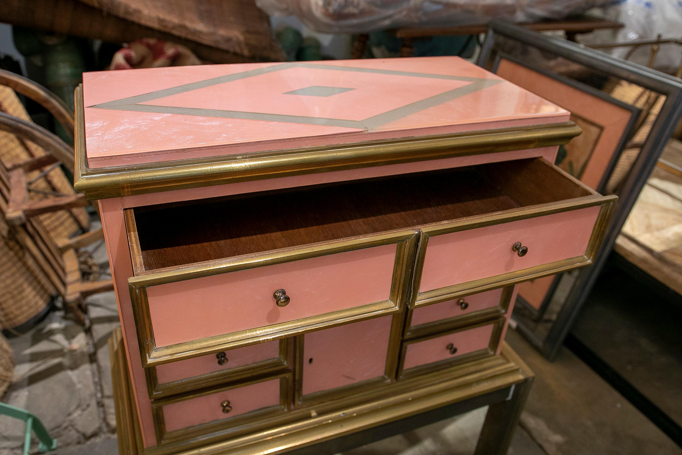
what's the real distance the brass trim molding at <299, 157> to the pink lacquered tabletop at <291, 108>
(in m)
Answer:
About 0.139 metres.
Roughly how long would you say the brass trim molding at <299, 157> is (m)?
Answer:
About 0.717 metres.
How far does the brass trim molding at <299, 157> lie from the point of view of this shot (m)?
Answer:
About 0.987 metres.
At what distance from the camera does the pink lacquered tabletop appear (m)?
Answer:
About 1.092 metres.
What is the true length of the pink lacquered tabletop, not its size in pixels (m)?
Answer:
About 0.753 metres.
